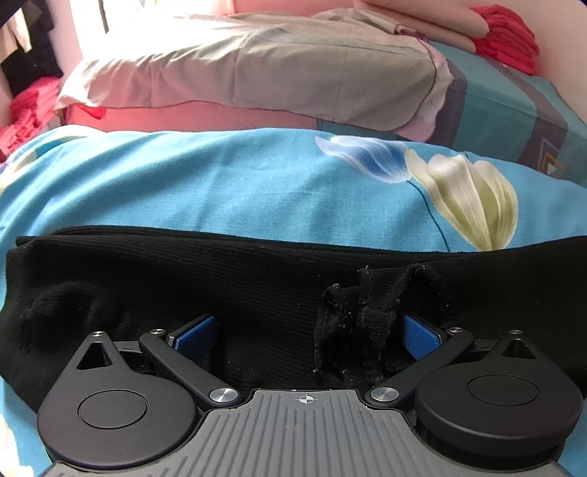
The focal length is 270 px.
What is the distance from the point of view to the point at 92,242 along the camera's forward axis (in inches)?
5.36

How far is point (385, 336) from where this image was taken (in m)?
0.12

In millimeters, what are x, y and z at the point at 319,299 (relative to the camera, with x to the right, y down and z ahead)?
(8, 27, 136)

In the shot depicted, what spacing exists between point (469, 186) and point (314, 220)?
0.14 m

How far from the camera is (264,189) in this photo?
189 mm

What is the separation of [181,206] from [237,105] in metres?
0.47

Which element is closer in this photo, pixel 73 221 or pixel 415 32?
pixel 73 221

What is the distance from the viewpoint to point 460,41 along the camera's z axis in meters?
0.60

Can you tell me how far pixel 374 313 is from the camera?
0.12m

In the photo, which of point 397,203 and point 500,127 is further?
point 500,127

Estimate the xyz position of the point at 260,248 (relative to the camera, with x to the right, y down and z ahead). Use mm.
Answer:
(-23, 1, 143)

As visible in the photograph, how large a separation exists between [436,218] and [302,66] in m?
0.48

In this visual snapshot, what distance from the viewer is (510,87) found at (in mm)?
478

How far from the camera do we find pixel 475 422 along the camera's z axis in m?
0.04

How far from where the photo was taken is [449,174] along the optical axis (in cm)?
20.2

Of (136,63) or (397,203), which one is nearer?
(397,203)

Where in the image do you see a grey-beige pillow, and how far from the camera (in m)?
[256, 73], 0.498 m

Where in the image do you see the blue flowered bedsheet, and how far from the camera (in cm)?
[219,183], 19.4 cm

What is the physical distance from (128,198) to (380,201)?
0.641 feet
